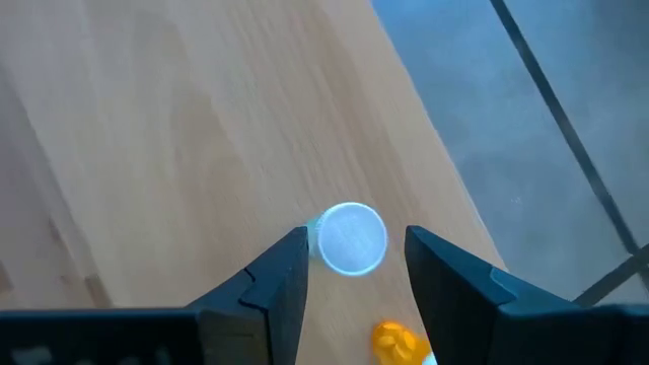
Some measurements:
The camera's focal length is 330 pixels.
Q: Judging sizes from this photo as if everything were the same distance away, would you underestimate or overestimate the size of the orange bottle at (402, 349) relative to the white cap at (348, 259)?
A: Underestimate
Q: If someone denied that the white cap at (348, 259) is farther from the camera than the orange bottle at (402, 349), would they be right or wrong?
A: Right
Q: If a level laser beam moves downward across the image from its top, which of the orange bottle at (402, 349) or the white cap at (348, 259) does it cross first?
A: The white cap
